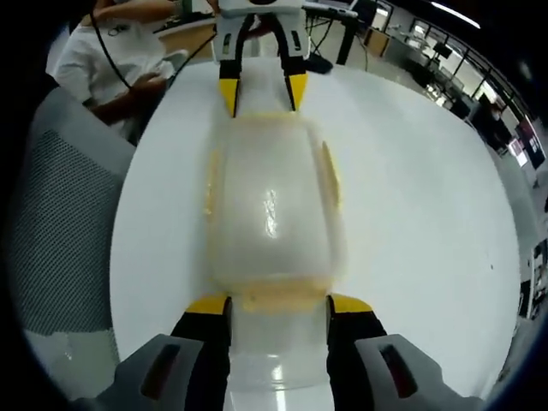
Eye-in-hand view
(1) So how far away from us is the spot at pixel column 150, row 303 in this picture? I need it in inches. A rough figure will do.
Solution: 5
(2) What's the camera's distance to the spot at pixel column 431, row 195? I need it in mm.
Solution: 181
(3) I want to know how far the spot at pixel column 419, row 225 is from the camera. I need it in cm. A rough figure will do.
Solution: 16
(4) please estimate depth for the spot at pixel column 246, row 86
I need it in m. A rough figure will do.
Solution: 0.23
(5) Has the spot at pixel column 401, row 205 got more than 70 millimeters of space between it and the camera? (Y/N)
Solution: Y
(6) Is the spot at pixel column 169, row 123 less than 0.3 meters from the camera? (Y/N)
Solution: Y
